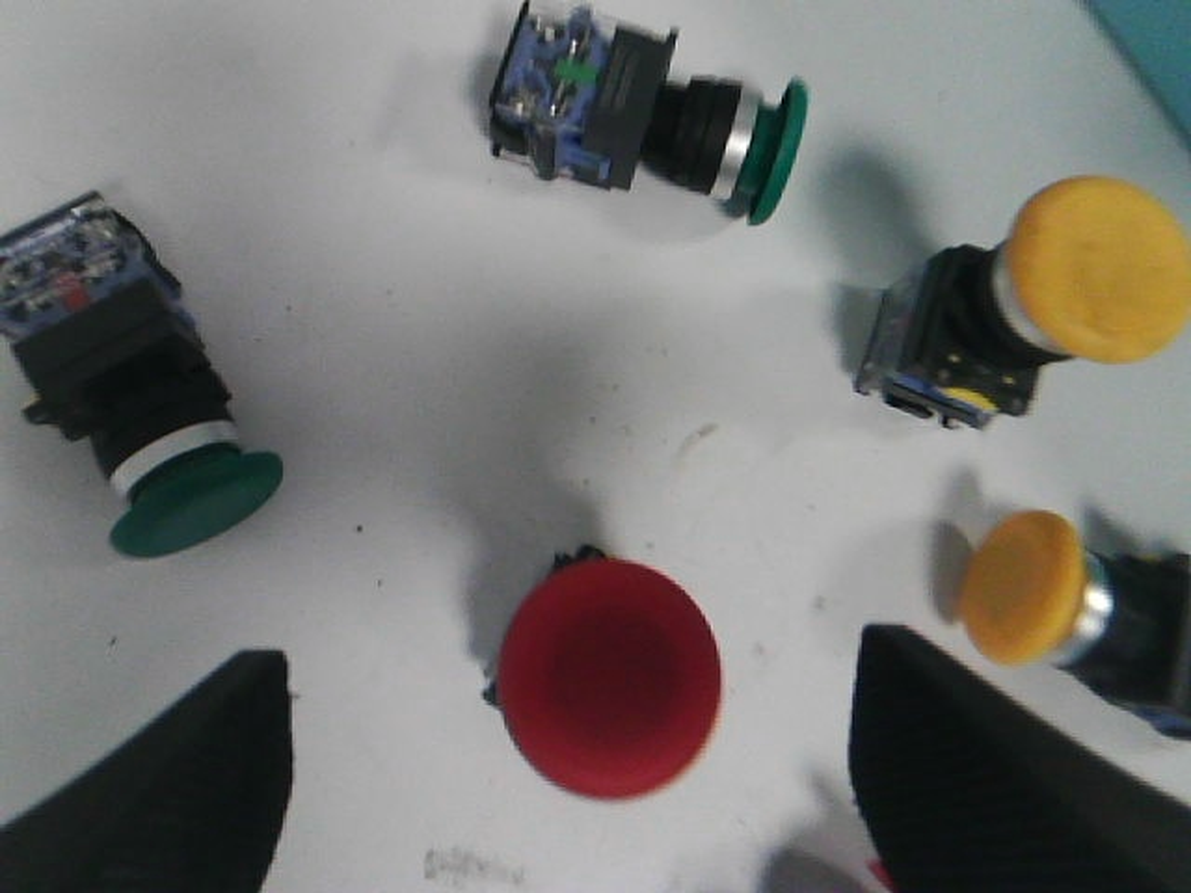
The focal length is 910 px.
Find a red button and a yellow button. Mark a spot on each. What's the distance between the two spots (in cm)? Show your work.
Red button: pixel (609, 659), depth ≈ 15.4 cm
Yellow button: pixel (1098, 252), depth ≈ 18.1 cm
Difference in the image plane ≈ 12.1 cm
Depth difference = 18.1 − 15.4 = 2.7 cm
Distance = √(difference in the image plane² + depth difference²) = √(12.1² + 2.7²) = 12.4 cm
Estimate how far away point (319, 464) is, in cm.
23.6
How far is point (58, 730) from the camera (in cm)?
21.9
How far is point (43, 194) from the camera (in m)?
0.240
